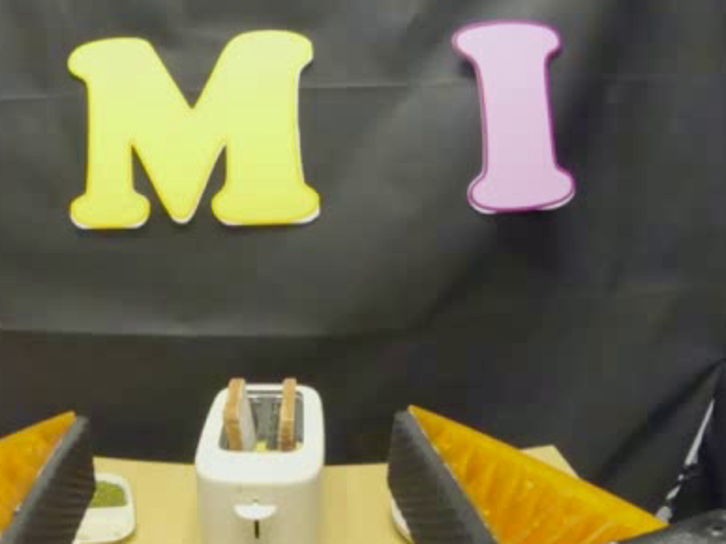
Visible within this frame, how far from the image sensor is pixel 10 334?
0.787 metres

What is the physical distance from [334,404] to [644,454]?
61.5cm

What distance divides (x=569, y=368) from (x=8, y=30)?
1.061 meters

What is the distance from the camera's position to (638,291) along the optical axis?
93.6cm

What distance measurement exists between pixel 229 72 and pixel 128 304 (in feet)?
1.342

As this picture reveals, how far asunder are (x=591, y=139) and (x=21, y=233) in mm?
879

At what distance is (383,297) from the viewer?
34.27 inches

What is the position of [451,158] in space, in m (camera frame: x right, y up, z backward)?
(0.131, 0.181, -0.855)

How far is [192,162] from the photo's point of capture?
31.99 inches

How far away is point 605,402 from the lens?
38.00 inches

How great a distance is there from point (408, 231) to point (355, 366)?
23.4 centimetres

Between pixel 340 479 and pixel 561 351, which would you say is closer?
pixel 340 479

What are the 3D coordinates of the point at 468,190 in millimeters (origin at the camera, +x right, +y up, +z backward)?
(155, 130, -865)

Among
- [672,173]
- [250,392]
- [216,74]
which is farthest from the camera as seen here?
[672,173]

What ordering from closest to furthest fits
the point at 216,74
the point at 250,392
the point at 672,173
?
the point at 250,392 < the point at 216,74 < the point at 672,173

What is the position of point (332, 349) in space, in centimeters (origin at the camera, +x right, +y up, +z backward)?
(-4.0, -12.9, -87.2)

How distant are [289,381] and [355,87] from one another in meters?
0.472

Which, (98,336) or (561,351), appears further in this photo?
(561,351)

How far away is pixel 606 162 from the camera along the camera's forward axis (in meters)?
0.892

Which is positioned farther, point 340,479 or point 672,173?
point 672,173

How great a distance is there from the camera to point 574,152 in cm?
88.2

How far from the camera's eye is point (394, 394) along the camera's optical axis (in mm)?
903

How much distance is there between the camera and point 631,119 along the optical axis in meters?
0.889
